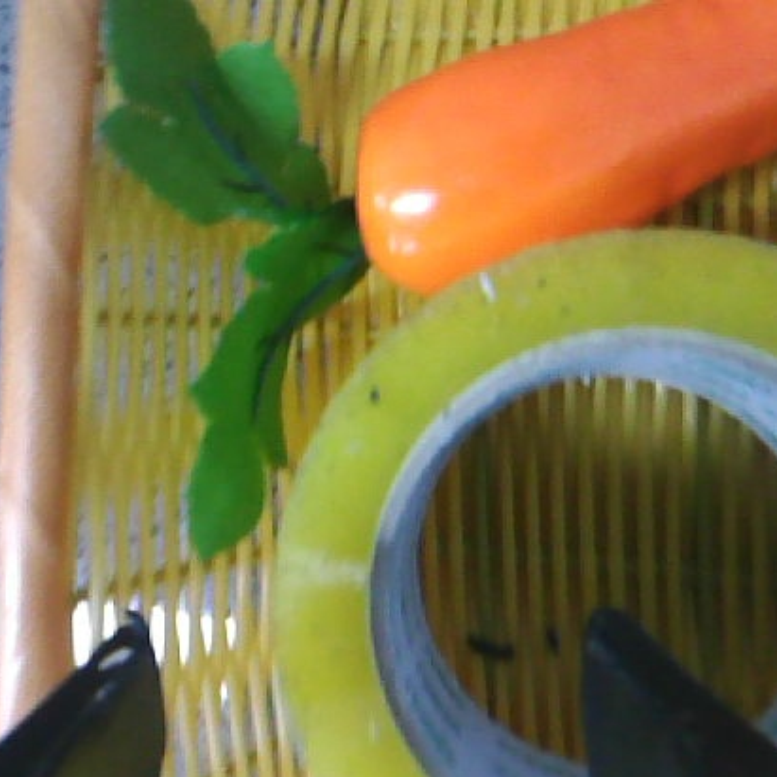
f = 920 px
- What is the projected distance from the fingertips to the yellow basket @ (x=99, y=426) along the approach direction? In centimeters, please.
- 5.3 cm
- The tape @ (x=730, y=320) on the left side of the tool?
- No
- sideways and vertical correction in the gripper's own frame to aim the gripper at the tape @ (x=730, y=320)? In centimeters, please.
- Right 5.5 cm, up 3.9 cm
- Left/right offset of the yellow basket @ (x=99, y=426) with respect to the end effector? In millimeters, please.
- Left 45 mm
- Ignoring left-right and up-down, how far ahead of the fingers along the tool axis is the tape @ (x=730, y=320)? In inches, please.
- 1.3 in
